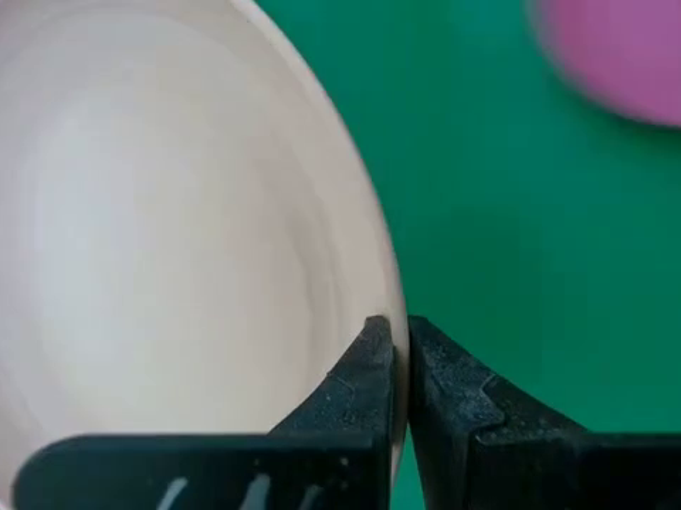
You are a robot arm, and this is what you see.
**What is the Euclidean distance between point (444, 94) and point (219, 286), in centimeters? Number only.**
22.8

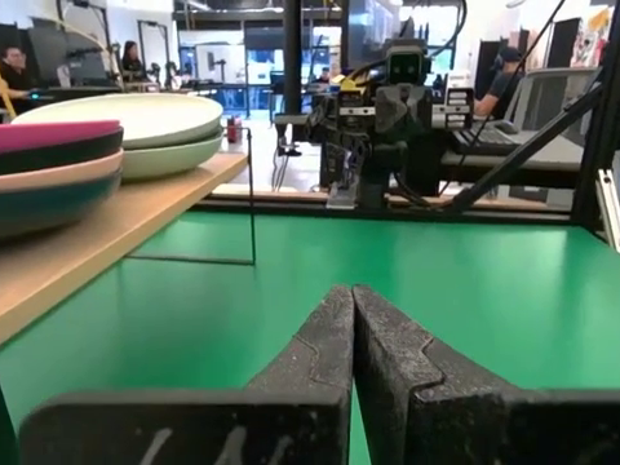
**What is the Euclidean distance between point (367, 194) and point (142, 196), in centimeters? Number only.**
48.5

